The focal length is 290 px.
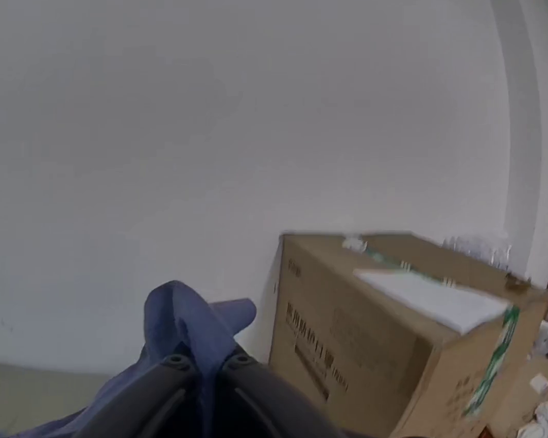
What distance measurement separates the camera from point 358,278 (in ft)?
1.93

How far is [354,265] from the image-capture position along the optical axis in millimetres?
675

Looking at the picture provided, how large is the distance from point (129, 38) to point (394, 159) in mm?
929

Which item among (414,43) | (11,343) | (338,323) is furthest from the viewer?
(414,43)

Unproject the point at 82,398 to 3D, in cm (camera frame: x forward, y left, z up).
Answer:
(63.6, 54.7, -55.4)

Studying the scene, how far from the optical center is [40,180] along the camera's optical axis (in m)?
0.62

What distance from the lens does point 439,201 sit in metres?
1.11

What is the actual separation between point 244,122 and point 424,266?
0.61m

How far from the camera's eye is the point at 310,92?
83.9 centimetres

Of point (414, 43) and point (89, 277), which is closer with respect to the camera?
point (89, 277)

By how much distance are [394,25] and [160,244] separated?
112.8cm

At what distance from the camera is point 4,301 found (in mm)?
627

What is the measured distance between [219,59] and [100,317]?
2.783 ft

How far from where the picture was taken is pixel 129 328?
0.79 metres

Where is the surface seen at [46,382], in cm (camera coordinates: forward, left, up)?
(64.2, 70.2, -54.4)

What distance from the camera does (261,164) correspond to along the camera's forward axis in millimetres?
833

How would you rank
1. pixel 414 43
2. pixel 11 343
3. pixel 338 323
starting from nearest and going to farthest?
pixel 338 323 < pixel 11 343 < pixel 414 43

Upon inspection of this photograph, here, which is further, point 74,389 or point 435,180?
point 435,180

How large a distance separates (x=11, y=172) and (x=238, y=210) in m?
0.68

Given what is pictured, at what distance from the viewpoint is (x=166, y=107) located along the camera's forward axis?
2.328 ft

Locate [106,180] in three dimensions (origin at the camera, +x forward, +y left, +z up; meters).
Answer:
(0.690, 0.444, 0.108)

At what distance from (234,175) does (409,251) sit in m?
0.56

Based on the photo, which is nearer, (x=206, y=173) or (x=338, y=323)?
(x=338, y=323)
